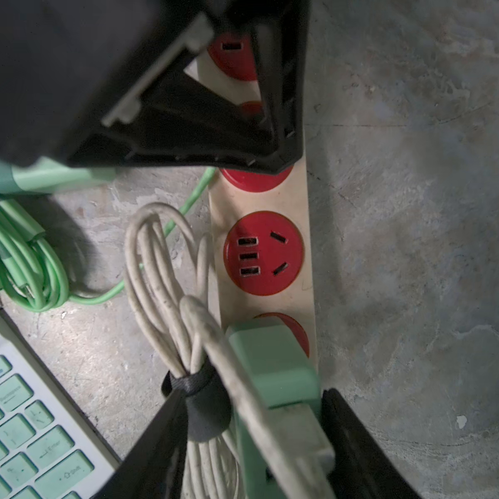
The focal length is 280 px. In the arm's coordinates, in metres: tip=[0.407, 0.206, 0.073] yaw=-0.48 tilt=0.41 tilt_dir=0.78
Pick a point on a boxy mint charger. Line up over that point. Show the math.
Boxy mint charger: pixel (272, 367)
Going straight down, the gripper lands at: (232, 331)
Error right in the image ≈ 0.005 m
Error up in the image ≈ 0.018 m, ignoring height (the point only appears below the landing spot because of the viewpoint)
Image right, in the arm's axes = (cos(yaw), sin(yaw)) = (cos(-0.48), sin(-0.48)) = (0.887, -0.462)
Image up, in the arm's axes = (-sin(yaw), cos(yaw)) = (0.462, 0.887)
Move = error right * image right + error up * image up = 0.005 * (0.887, -0.462) + 0.018 * (0.462, 0.887) = (0.013, 0.014) m
Target = tip + move = (0.407, 0.206) + (0.013, 0.014) = (0.420, 0.220) m
Length of the move = sqrt(0.013^2 + 0.014^2) = 0.019 m
Lined up already (within 0.02 m)? 0.019 < 0.02, so yes
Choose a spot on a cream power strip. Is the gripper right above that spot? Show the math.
Cream power strip: pixel (261, 201)
Going straight down, the gripper lands at: (232, 331)
Error right in the image ≈ 0.011 m
Error up in the image ≈ 0.069 m
Image right, in the arm's axes = (cos(yaw), sin(yaw)) = (cos(-0.48), sin(-0.48)) = (0.887, -0.462)
Image up, in the arm's axes = (-sin(yaw), cos(yaw)) = (0.462, 0.887)
Move = error right * image right + error up * image up = 0.011 * (0.887, -0.462) + 0.069 * (0.462, 0.887) = (0.042, 0.056) m
Target = tip + move = (0.407, 0.206) + (0.042, 0.056) = (0.449, 0.262) m
Length of the move = sqrt(0.042^2 + 0.056^2) = 0.070 m
Lined up (within 0.02 m)? 0.070 >= 0.02, so no
